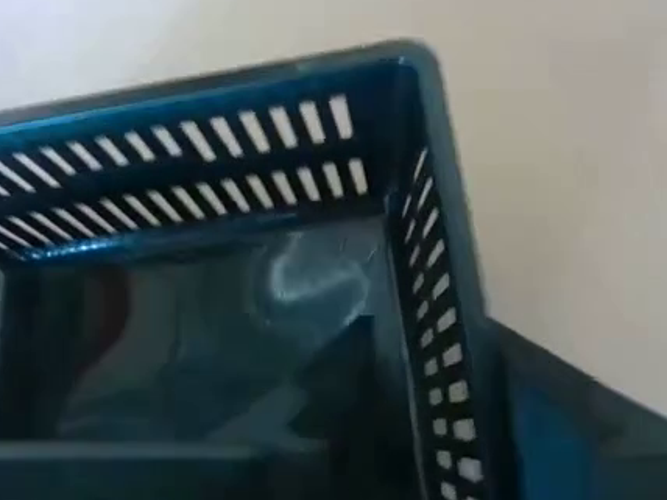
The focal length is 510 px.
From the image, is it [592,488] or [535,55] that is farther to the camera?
[535,55]

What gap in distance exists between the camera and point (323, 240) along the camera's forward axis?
0.148 meters

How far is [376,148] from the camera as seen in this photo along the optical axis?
124mm

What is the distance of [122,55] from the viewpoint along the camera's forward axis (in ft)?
0.641

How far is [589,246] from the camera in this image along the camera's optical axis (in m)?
0.142

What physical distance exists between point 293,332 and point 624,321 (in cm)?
9.3

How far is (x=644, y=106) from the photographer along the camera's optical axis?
151mm

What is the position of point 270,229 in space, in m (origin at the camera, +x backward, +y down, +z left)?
(-0.151, -0.006, 0.018)

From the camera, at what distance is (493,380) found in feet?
0.273

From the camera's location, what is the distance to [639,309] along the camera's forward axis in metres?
0.135

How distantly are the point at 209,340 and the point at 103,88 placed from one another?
10.8 centimetres

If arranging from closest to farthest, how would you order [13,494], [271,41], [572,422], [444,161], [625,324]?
[13,494] → [572,422] → [444,161] → [625,324] → [271,41]

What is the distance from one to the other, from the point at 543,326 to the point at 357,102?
0.081 metres

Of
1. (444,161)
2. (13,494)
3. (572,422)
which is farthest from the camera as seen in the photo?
(444,161)

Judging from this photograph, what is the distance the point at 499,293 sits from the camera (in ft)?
0.470

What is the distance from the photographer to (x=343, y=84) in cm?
10.6

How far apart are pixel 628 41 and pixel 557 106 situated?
35mm

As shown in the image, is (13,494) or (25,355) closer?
(13,494)

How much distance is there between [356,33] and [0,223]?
0.125 meters

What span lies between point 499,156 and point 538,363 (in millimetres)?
93

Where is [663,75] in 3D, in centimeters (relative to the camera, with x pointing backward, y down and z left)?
(-15.3, -5.6, -10.6)

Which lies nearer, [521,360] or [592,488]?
[592,488]

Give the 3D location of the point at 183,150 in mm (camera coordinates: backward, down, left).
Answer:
(-121, -23, 35)
